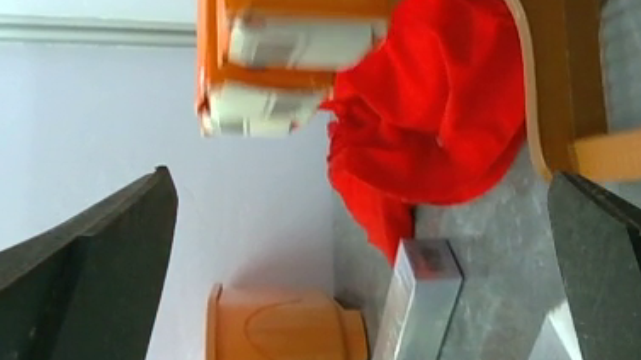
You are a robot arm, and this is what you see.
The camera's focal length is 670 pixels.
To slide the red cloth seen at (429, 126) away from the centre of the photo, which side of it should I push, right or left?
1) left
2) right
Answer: 1
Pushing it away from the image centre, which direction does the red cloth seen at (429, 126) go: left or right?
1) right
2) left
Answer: 1
